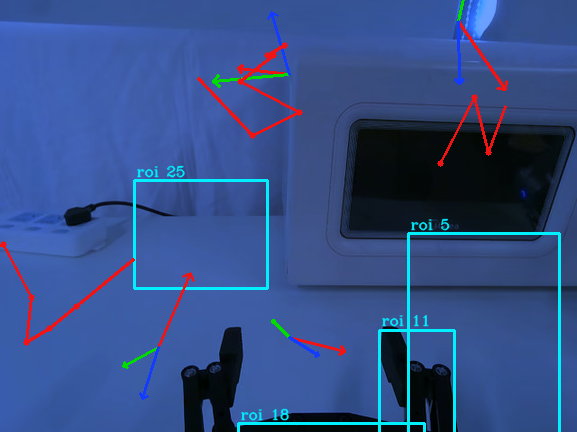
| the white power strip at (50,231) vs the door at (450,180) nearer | The door |
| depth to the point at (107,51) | 22 inches |
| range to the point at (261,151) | 26 inches |
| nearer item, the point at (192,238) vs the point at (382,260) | The point at (382,260) |
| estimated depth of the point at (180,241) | 21 inches |
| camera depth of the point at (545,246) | 16 inches |
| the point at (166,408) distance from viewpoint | 10 inches |
